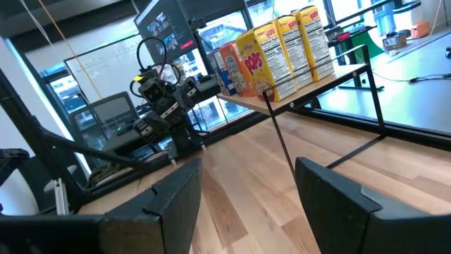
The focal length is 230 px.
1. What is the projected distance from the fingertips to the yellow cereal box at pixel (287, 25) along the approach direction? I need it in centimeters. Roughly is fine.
32 cm
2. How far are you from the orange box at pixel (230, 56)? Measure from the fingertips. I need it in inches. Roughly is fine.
17 in
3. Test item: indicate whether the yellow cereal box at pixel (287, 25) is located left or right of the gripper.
Right
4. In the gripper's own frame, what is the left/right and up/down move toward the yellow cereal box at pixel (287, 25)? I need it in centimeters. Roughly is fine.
8 cm to the right, 8 cm up
